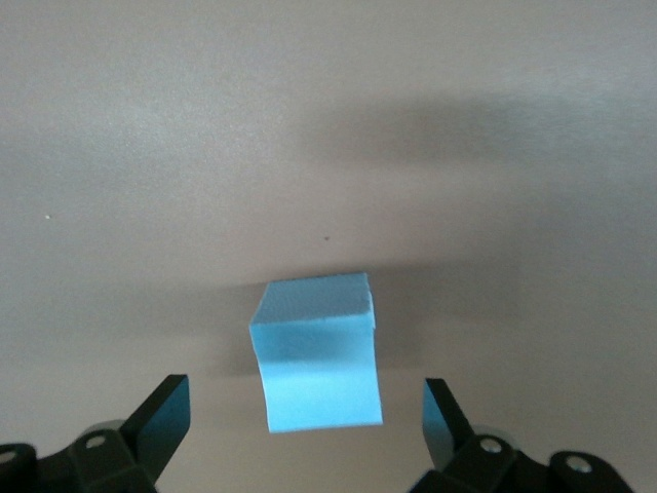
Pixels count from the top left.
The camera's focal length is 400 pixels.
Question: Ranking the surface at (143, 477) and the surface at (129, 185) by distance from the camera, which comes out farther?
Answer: The surface at (129, 185)

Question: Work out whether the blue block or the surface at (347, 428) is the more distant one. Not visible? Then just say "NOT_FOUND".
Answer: The surface at (347, 428)

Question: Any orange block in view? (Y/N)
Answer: N

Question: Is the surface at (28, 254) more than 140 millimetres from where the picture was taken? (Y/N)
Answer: Y

